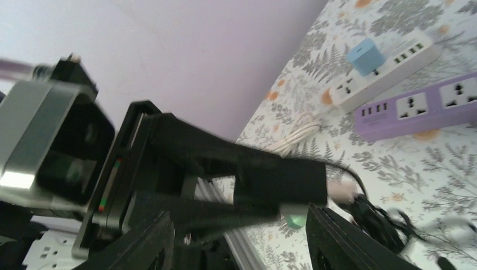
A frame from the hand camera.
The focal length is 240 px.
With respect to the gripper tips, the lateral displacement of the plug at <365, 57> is 185 millimeters to the right.
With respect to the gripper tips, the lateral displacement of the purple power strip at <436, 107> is 238 millimeters to the right.
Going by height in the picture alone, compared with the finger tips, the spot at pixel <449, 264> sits lower.
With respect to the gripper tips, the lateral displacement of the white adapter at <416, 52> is 248 millimeters to the right.
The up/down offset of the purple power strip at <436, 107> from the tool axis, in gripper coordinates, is 23 millimeters down.
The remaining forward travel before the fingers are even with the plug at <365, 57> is 324 millimeters.
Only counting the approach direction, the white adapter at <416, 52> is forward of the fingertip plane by 304 millimeters.
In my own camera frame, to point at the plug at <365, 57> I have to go up.
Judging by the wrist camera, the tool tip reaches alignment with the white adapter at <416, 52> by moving up.
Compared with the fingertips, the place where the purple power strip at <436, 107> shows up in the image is higher.
